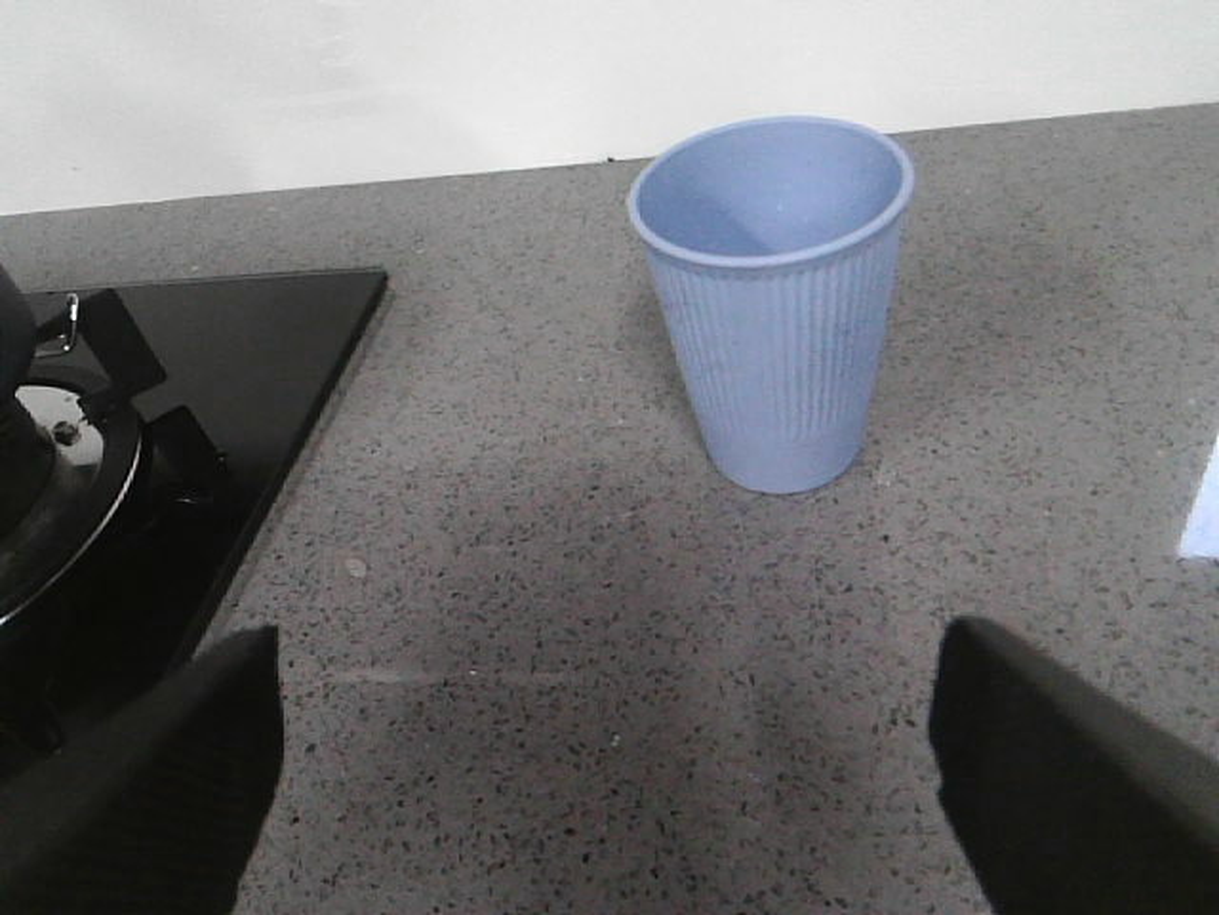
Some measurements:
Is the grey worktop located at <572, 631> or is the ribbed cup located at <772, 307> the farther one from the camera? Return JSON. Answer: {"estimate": "grey worktop"}
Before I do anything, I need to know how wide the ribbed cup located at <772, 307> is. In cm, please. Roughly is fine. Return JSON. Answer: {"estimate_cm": 7}
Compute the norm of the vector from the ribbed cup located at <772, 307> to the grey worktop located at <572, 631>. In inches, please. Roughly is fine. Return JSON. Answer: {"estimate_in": 5}
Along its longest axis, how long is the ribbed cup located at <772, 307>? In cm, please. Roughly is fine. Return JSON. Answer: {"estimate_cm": 12}
